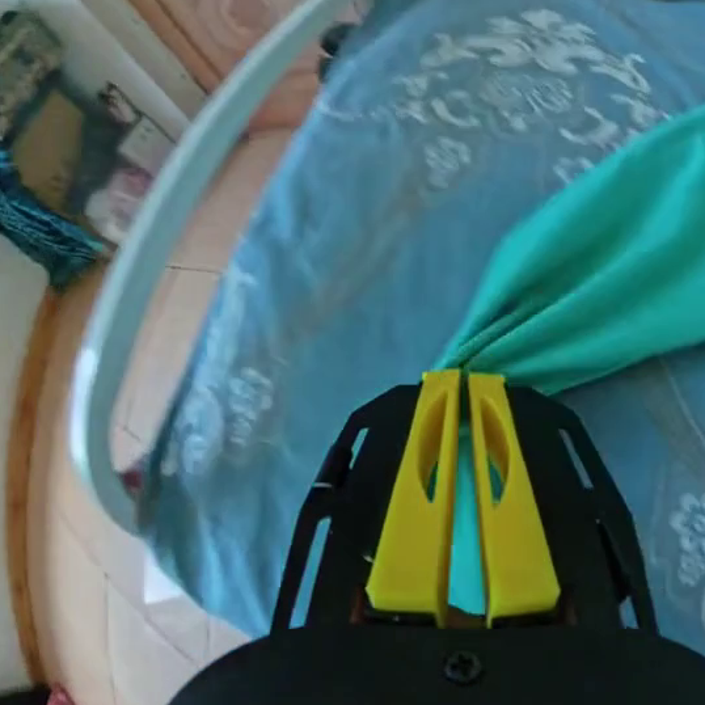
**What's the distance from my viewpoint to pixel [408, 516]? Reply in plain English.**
Close to 2.9in.

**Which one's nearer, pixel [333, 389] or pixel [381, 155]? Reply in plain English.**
Pixel [333, 389] is the nearer one.

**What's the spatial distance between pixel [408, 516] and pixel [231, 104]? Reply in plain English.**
13.1in or so.

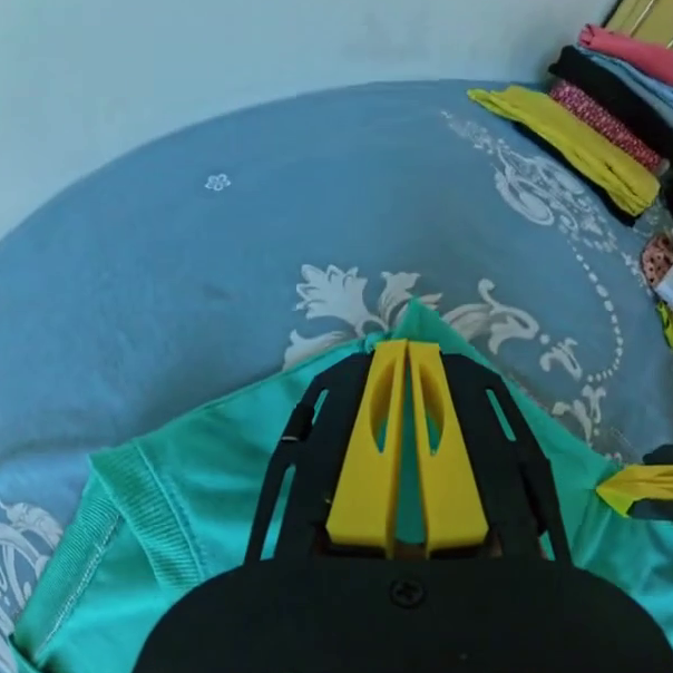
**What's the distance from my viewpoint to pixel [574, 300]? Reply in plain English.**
Close to 11.0in.

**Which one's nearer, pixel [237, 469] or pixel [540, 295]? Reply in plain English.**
Pixel [237, 469] is the nearer one.

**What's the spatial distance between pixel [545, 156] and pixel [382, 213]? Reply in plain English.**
16.8in or so.

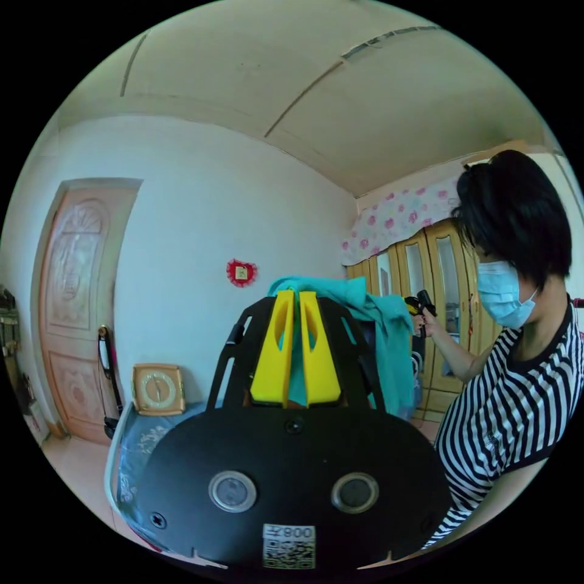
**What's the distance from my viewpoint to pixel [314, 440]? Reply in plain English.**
Close to 1.7in.

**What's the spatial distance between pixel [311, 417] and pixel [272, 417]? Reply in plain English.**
0.5in or so.

